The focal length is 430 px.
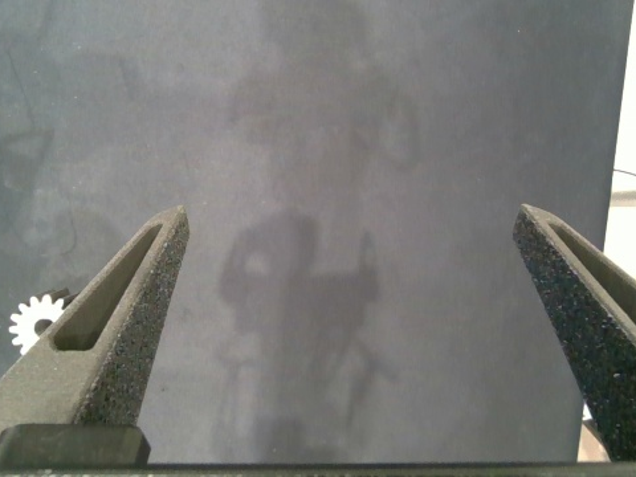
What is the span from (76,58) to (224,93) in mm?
117

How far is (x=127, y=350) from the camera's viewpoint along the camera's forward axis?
8.3 cm

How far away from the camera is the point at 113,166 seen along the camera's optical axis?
34.0 cm

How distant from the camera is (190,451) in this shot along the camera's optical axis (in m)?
0.36

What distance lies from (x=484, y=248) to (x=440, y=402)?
0.466ft

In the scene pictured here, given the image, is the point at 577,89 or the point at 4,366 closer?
the point at 4,366

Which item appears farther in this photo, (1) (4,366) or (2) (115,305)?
(1) (4,366)

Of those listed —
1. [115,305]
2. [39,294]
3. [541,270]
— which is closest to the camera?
[115,305]

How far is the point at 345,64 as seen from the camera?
0.35 m

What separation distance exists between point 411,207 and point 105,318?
1.020 ft

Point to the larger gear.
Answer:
[40,322]

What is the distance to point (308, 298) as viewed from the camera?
365mm

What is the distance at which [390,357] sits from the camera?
37.6cm

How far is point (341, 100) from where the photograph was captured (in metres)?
0.36

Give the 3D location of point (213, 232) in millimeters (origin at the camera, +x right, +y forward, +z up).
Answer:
(-86, 352, 5)

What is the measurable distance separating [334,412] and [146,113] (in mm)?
295

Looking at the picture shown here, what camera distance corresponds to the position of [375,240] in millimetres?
368

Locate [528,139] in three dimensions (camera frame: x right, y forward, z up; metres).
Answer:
(0.183, 0.376, 0.086)
